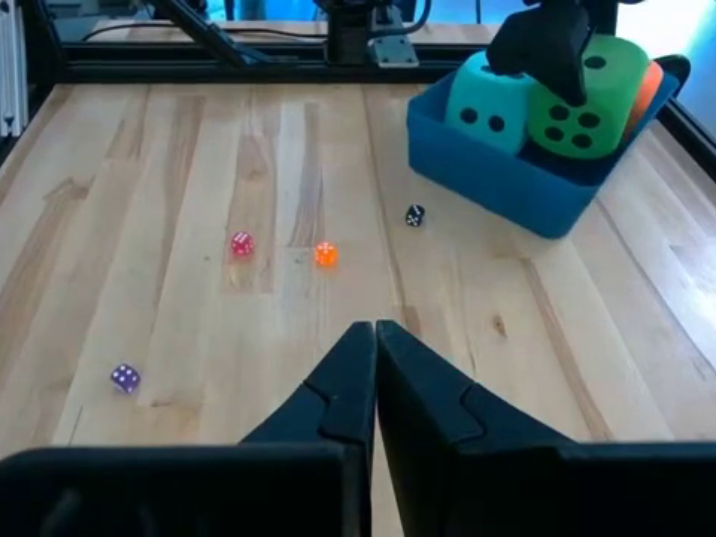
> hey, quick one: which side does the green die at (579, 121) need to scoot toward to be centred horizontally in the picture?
Left
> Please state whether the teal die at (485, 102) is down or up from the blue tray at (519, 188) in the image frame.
Up
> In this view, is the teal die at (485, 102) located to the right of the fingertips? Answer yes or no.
Yes
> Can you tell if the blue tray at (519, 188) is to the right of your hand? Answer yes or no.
Yes
